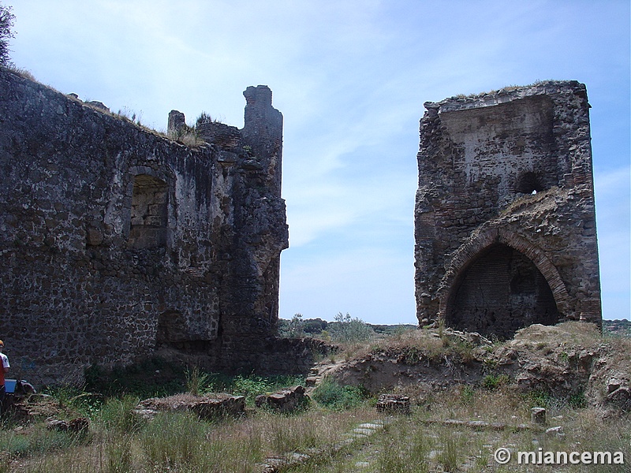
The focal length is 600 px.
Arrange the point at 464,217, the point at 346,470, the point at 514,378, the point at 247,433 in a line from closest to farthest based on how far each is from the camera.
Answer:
1. the point at 346,470
2. the point at 247,433
3. the point at 514,378
4. the point at 464,217

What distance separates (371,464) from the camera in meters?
6.32

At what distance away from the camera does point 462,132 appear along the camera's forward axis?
16.5 metres

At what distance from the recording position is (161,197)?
46.3 ft

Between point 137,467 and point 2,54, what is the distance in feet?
36.0

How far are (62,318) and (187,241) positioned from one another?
4.03 m

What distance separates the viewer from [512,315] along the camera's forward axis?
1537 cm

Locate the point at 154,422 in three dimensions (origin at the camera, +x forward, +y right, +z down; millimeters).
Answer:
(7305, -1976, 2276)

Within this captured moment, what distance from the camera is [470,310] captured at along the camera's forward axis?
15.9 meters

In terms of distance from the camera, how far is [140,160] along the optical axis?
525 inches

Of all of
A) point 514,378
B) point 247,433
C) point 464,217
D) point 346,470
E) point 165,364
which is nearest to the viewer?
point 346,470

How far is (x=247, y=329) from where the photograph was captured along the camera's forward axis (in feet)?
50.2

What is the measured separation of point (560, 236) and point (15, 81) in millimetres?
11935

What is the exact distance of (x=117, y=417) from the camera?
7656mm

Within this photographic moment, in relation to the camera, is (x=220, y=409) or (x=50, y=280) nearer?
(x=220, y=409)

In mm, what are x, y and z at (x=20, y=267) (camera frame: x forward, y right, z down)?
(10445, -5161, 546)

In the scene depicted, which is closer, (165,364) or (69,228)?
(69,228)

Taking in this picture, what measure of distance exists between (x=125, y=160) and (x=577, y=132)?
10842 mm

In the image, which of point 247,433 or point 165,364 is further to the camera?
point 165,364

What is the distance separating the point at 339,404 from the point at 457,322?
630cm

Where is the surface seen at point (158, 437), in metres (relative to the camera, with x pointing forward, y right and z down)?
(6.32, -1.66, 2.14)

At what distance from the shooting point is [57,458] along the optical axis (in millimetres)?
5633

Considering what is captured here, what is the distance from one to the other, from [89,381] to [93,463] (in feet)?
21.1
